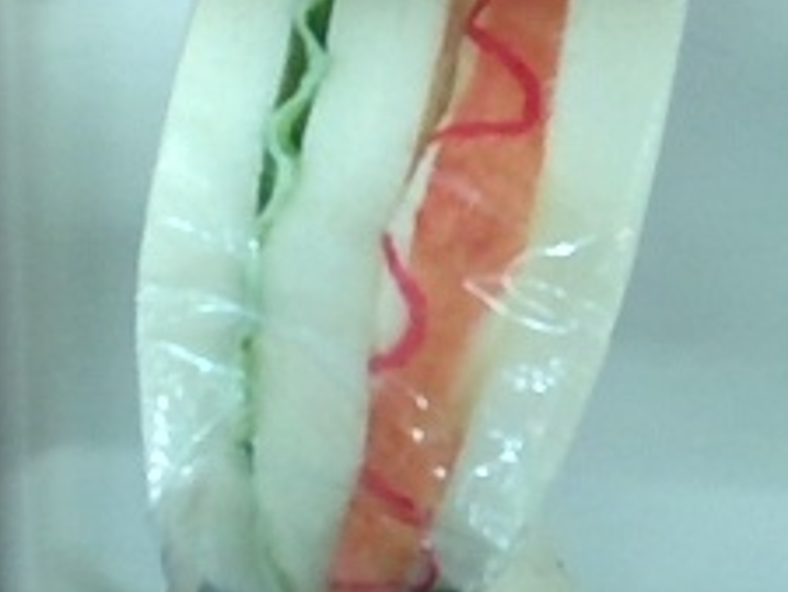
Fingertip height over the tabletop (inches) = 5
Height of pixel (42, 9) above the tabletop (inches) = 0
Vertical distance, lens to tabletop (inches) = 10
